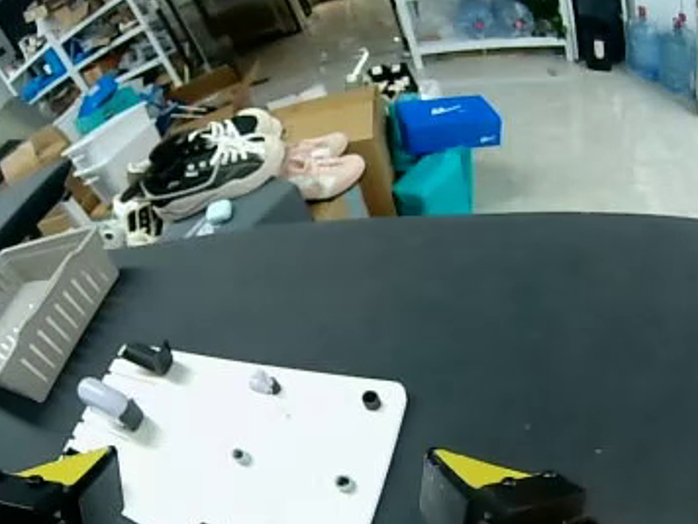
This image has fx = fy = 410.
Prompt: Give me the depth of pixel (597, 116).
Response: Close to 1836 mm.

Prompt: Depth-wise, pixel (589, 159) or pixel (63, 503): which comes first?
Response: I'd say pixel (63, 503).

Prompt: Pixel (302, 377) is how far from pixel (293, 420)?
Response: The distance is about 36 mm.

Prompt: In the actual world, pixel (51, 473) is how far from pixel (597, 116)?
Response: My estimate is 2417 mm.

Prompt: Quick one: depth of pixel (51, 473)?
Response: 64 mm or so.

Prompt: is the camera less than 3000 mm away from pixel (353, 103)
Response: Yes

